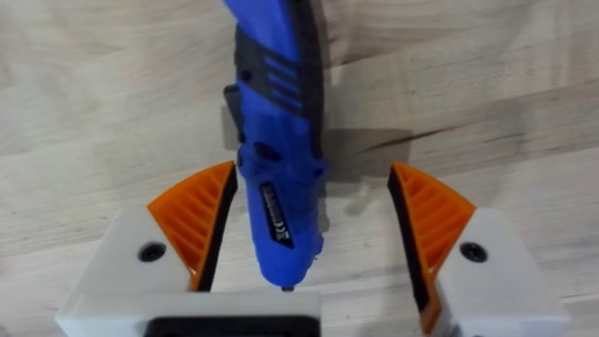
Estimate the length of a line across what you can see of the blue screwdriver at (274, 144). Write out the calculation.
Physical size: about 5.0 cm
Endpoints: (240, 145), (321, 144)
Size in the image = sqrt((321 - 240)^2 + (145 - 144)^2) = 81 px
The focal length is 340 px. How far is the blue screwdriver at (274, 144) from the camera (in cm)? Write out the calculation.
Depth = focal length * physical size / size in the image = 340 * 5.0 / 81 = 21.0 cm
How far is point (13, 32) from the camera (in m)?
0.23
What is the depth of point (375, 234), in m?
0.28
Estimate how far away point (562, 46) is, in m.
0.20
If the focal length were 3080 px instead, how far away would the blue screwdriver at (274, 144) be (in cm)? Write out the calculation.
Depth = focal length * physical size / size in the image = 3080 * 5.0 / 81 = 190.1 cm
